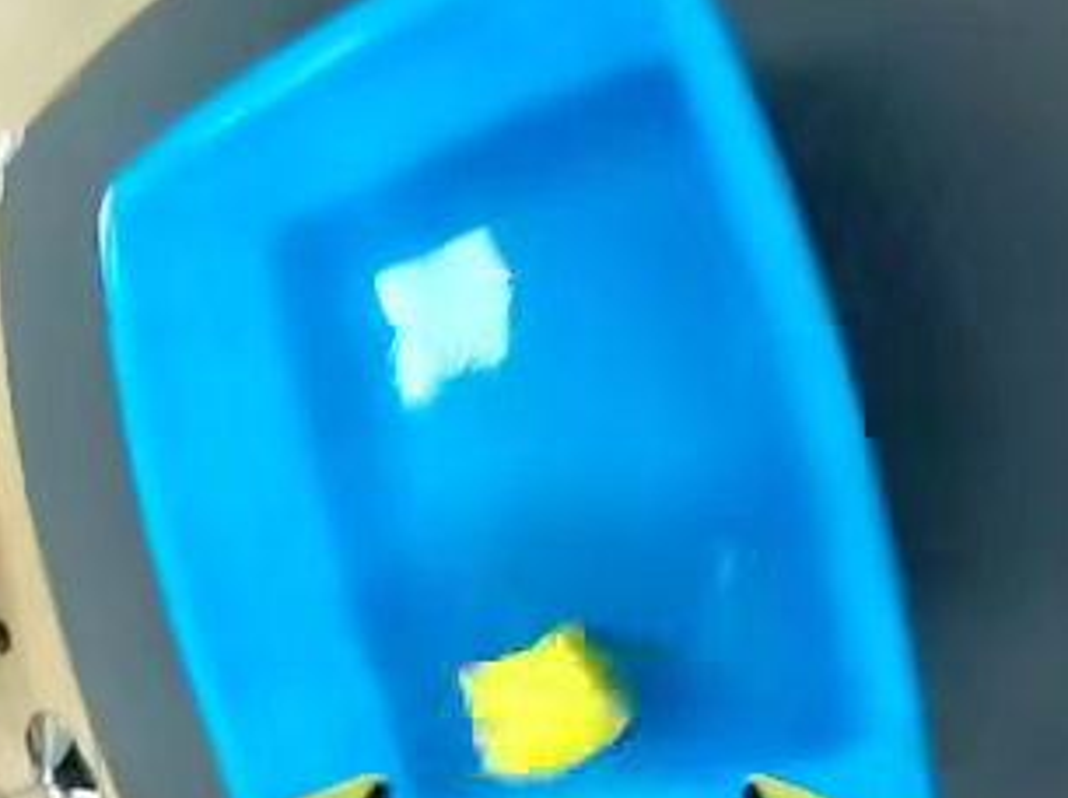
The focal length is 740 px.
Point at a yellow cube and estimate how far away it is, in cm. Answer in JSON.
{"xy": [548, 705], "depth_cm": 18.1}
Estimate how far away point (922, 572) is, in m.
0.18
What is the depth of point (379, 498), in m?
0.23
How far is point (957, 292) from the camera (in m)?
0.17
